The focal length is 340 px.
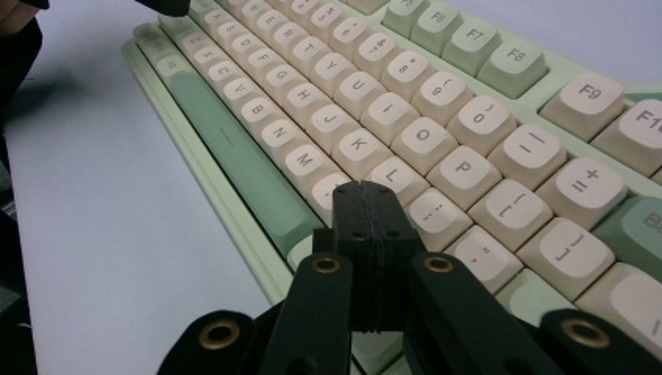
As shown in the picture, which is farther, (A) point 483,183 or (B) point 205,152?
(B) point 205,152

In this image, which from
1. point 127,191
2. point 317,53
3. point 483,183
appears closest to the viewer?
point 483,183

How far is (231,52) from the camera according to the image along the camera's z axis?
181mm

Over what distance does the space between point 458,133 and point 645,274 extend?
6.5 cm

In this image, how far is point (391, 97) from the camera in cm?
13.5

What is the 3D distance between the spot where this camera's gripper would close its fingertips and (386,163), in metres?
0.021

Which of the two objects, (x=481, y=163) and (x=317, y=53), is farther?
(x=317, y=53)

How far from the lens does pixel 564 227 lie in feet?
0.314

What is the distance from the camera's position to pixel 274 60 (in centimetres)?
16.5

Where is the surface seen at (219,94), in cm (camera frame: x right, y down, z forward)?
(-5.4, -4.5, 16.6)

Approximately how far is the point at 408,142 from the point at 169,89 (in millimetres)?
132

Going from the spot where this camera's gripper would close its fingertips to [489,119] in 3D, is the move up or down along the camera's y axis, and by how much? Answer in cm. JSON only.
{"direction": "up", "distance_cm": 3.0}

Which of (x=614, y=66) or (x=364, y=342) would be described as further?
(x=614, y=66)

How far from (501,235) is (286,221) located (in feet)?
0.228

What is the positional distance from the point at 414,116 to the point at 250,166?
0.067 meters

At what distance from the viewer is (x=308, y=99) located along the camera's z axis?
14.5 centimetres

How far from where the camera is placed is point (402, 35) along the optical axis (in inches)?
6.17

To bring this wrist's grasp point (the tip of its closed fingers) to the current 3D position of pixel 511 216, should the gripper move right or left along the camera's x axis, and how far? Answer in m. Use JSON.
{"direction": "right", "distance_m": 0.045}

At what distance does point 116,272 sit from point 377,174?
128mm

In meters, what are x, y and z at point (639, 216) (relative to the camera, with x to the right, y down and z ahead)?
(0.083, 0.008, 0.090)

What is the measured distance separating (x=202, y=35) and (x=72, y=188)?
0.371 ft

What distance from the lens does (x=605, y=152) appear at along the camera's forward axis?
0.107 metres

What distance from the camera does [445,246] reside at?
10.3 centimetres

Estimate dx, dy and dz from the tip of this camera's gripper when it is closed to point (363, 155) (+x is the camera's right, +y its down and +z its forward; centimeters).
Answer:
(0.3, -1.8, 1.2)

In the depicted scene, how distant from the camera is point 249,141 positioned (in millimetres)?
144

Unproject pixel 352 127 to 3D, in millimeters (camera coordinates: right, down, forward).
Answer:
(9, -24, 134)

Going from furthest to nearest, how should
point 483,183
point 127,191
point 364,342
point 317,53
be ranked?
point 127,191, point 317,53, point 483,183, point 364,342
